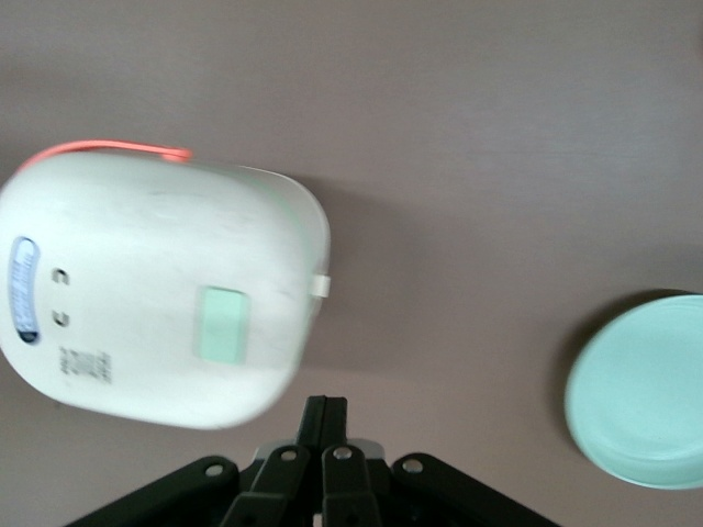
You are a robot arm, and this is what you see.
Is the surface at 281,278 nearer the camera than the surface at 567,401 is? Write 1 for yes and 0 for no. 1
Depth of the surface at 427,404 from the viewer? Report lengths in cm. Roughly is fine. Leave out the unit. 44
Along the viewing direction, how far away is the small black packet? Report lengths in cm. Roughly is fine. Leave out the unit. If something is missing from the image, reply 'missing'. missing
